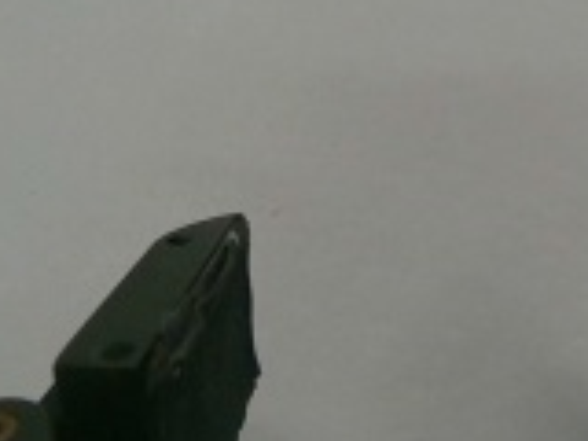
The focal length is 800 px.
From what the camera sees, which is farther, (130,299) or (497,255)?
(497,255)

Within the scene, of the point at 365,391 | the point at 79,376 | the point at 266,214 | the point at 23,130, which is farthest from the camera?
the point at 23,130

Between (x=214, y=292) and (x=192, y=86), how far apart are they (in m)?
0.099

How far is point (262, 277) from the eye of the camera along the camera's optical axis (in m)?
0.147

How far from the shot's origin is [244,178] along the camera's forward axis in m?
0.160

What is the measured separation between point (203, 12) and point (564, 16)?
0.267ft

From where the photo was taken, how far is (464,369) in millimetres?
131

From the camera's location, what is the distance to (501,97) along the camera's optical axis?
6.33 inches

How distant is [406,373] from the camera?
0.133 meters

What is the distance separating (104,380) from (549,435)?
8.0cm

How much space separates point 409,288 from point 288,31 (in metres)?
0.070

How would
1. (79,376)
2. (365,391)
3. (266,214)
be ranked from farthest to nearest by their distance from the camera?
(266,214)
(365,391)
(79,376)

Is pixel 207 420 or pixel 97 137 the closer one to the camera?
pixel 207 420

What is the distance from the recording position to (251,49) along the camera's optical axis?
17.9 centimetres

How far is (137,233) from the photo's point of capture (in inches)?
6.19

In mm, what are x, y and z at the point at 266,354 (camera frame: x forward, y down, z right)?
(139, 23, -4)

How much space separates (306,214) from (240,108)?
0.103 feet

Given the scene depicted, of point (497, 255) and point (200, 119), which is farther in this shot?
point (200, 119)

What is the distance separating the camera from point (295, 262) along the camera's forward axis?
0.148 meters

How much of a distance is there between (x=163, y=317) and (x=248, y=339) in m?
0.019

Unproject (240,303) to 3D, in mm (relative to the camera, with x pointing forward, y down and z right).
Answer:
(93, 9, -6)

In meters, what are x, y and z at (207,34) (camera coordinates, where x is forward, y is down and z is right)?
(0.184, -0.042, -0.019)

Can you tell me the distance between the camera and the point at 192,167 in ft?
0.538
